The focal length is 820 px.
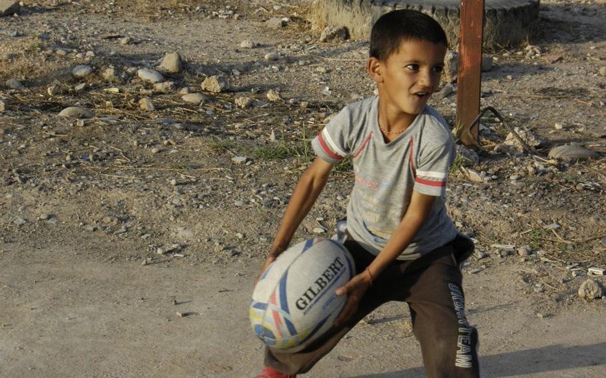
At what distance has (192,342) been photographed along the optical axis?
3795 mm

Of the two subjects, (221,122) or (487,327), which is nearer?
(487,327)

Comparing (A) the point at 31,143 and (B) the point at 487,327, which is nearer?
(B) the point at 487,327

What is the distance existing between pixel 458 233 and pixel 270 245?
5.86ft

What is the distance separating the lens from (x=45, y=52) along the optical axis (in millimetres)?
7898

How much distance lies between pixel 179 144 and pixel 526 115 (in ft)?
9.79

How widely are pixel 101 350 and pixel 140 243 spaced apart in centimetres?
115

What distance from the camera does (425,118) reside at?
2963mm

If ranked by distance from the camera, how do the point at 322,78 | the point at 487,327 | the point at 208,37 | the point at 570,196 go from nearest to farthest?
1. the point at 487,327
2. the point at 570,196
3. the point at 322,78
4. the point at 208,37

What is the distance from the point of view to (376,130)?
300cm

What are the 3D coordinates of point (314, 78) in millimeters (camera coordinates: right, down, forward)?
(113, -1079, 7961)

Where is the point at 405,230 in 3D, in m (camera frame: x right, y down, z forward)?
(0.37, 0.15, 2.92)

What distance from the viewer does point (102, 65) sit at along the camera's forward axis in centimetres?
770

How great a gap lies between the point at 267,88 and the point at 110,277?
11.8 feet

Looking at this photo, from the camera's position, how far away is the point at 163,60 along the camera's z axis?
790 cm

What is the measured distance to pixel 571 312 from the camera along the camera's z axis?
4117mm

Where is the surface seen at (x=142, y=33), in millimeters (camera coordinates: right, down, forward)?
(-1826, -1773, 9328)

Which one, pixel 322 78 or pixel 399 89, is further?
pixel 322 78

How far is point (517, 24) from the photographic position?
8.84 meters

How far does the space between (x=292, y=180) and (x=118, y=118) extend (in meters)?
1.83

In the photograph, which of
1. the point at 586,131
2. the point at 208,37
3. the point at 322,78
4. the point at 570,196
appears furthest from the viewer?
the point at 208,37

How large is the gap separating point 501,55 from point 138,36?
4.00 metres

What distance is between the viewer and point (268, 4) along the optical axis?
35.5 ft
